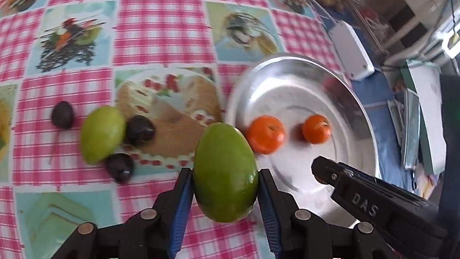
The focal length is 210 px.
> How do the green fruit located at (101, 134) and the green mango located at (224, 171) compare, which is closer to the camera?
green mango
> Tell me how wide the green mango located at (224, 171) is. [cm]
3.5
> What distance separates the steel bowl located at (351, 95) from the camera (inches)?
10.7
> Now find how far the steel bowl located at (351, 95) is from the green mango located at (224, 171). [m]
0.258
